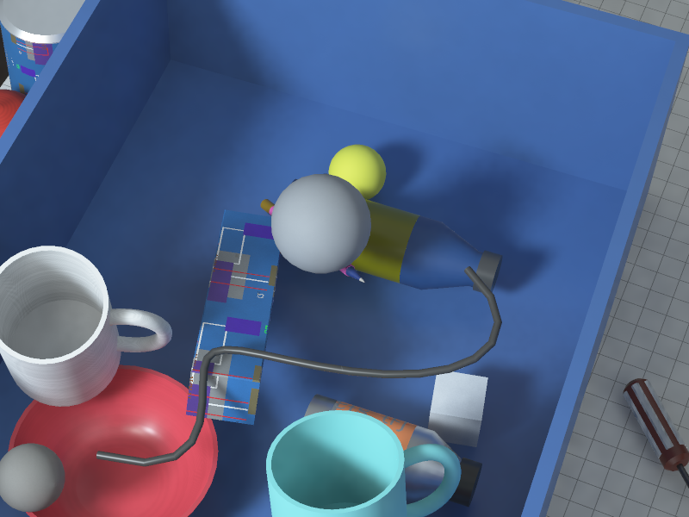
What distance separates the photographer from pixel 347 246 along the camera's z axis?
115.2cm

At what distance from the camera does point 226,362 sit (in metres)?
1.111

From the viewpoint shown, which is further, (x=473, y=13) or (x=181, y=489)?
(x=473, y=13)

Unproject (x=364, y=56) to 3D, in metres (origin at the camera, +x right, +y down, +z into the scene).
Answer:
(0.015, -0.152, 1.323)

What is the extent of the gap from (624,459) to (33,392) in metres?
0.402

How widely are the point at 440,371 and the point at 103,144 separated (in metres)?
0.367

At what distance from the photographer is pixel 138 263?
50.52 inches

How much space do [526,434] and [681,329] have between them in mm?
150

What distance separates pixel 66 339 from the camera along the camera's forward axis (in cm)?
117.0

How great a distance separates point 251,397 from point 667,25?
0.547 m

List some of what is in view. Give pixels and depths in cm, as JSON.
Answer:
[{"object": "ball", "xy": [31, 477], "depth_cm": 108.2}, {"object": "bowl", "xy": [130, 428], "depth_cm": 119.1}]

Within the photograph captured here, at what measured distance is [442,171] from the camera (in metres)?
1.345

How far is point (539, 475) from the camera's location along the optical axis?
99.9cm

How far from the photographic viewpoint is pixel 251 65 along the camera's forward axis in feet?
4.509

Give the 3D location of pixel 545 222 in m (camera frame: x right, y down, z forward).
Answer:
(0.151, -0.027, 1.319)

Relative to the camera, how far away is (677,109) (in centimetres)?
139.5

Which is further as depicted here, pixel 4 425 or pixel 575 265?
pixel 575 265
